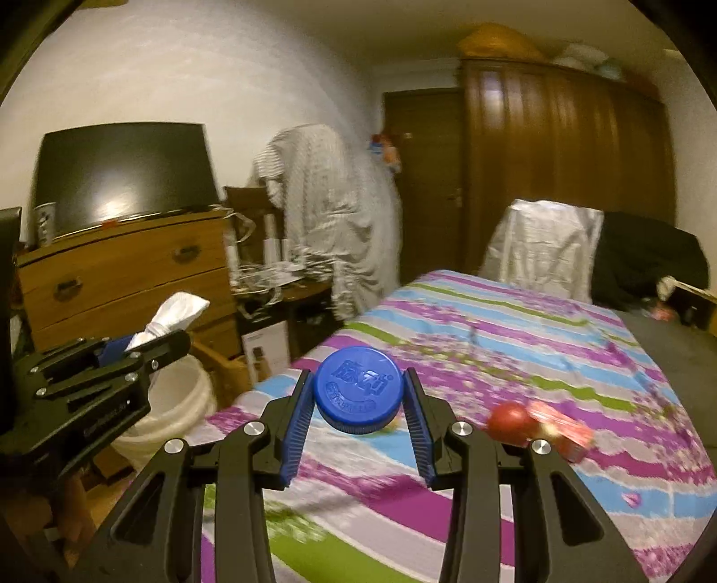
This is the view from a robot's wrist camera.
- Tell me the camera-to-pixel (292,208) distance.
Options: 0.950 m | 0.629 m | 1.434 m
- 1.434 m
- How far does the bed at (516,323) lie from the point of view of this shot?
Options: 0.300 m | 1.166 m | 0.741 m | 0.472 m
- 0.741 m
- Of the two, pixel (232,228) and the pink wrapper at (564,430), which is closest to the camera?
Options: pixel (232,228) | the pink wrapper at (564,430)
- the pink wrapper at (564,430)
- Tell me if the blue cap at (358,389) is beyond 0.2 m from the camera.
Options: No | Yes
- No
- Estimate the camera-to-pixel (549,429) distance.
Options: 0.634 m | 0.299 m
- 0.299 m
